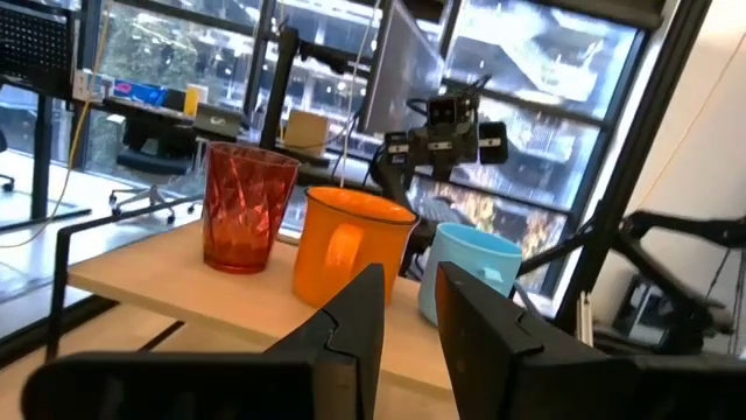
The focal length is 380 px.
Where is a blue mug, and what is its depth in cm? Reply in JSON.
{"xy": [485, 254], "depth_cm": 32.7}
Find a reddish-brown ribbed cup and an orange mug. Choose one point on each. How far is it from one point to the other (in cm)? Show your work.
Reddish-brown ribbed cup: pixel (252, 174), depth ≈ 34.5 cm
Orange mug: pixel (358, 225), depth ≈ 31.4 cm
Difference across the image ≈ 10.9 cm
Depth difference = 34.5 - 31.4 = 3.1 cm
Distance = √(difference across the image² + depth difference²) = √(10.9² + 3.1²) = 11.3 cm
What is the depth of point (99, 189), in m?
2.767
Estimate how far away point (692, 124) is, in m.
2.507
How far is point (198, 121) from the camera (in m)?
1.830
